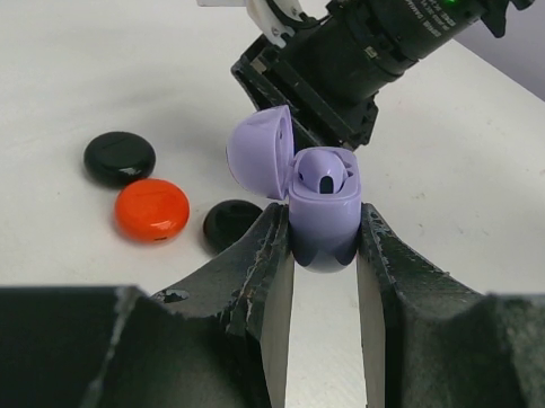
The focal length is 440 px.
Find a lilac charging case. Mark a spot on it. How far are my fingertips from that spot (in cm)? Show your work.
Where the fingertips would meet: at (325, 213), depth ≈ 14.9 cm
Lilac charging case: at (318, 178), depth ≈ 11.9 cm
Forward = object depth - fingertip depth = 11.9 - 14.9 = -3.0 cm
Right of the fingertips ≈ -0.2 cm
Down from the fingertips ≈ -1.3 cm
Total distance = √(forward² + right² + down²) = √((-3.0)² + (-0.2)² + (-1.3)²) = 3.3 cm
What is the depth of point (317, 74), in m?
0.274
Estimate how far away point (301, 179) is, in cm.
12.3
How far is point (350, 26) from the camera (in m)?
0.256
